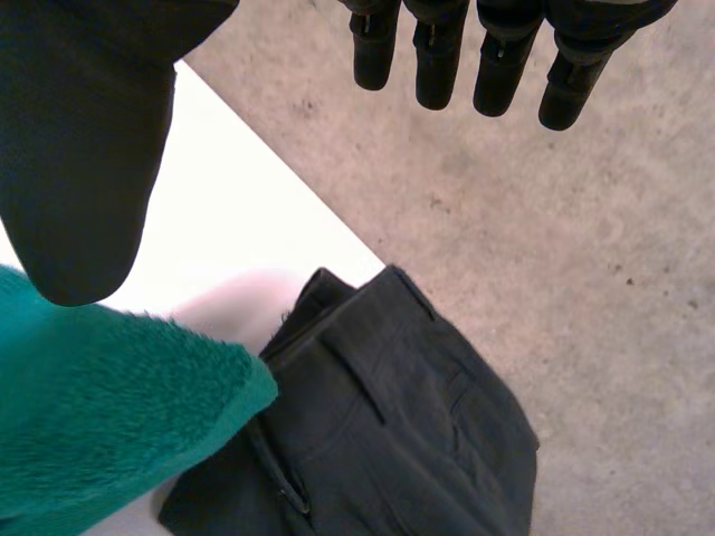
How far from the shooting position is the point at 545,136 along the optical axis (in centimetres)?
50.4

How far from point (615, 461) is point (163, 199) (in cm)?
65.5

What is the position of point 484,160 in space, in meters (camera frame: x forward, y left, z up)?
(0.528, -0.157, 0.125)

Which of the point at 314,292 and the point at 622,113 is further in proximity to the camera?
the point at 622,113

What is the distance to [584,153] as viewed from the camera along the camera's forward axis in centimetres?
49.9

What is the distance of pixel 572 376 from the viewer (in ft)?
1.904

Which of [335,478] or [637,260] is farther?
[637,260]

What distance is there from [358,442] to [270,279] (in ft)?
0.667

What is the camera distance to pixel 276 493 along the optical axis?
0.181 metres

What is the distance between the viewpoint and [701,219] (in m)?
0.489

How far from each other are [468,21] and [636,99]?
201 millimetres

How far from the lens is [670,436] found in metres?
0.569

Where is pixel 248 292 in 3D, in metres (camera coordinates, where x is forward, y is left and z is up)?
(0.331, 0.079, -0.021)

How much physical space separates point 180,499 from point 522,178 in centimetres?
48.1

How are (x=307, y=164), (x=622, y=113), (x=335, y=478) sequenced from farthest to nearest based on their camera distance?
(x=307, y=164) → (x=622, y=113) → (x=335, y=478)

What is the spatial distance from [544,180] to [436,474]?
416mm

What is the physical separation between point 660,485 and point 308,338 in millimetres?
642

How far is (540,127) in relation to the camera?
503mm

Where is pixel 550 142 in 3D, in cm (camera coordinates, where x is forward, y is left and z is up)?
(50.5, -22.6, 14.1)

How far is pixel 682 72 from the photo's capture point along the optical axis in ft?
1.489

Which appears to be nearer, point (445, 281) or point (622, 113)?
point (622, 113)

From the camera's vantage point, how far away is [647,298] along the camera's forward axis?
0.527 m

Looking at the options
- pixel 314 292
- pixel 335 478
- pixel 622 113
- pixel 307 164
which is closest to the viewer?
pixel 335 478
